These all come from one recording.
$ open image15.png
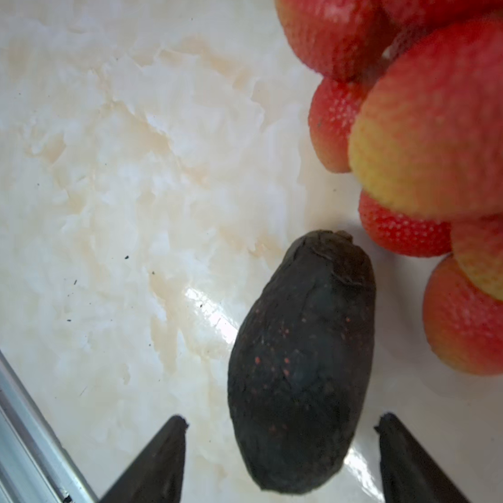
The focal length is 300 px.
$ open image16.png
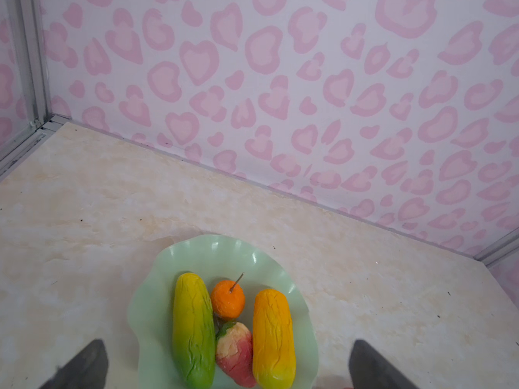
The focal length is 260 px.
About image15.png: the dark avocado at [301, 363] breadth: 1.9 inches
